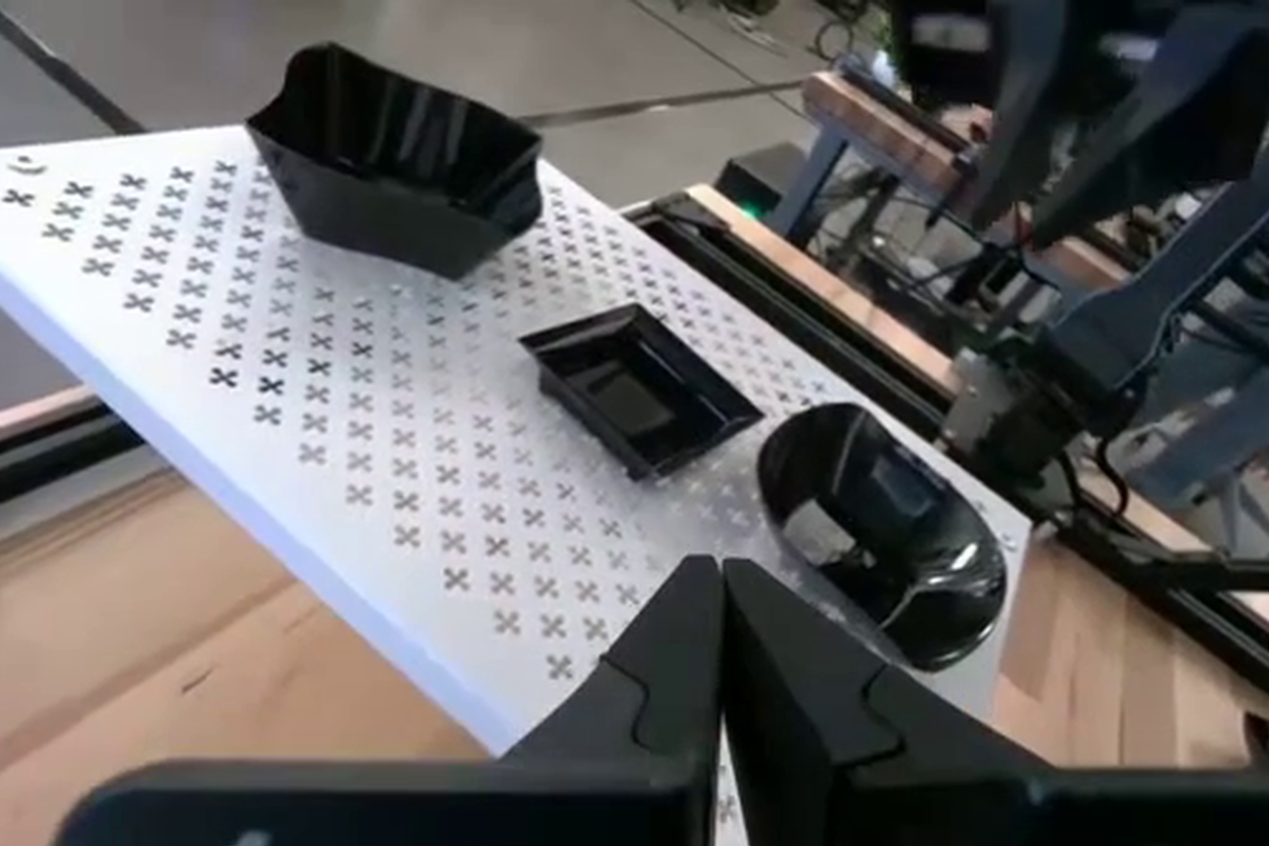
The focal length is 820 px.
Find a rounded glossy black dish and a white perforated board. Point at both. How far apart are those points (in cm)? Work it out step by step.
Rounded glossy black dish: at (869, 514), depth ≈ 24.6 cm
White perforated board: at (323, 376), depth ≈ 21.8 cm
Gap across the image ≈ 15.8 cm
Depth gap = 24.6 - 21.8 = 2.8 cm
Distance = √(gap across the image² + depth gap²) = √(15.8² + 2.8²) = 16.0 cm
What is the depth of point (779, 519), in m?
0.250
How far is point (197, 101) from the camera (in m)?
2.137
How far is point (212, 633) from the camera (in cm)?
31.3
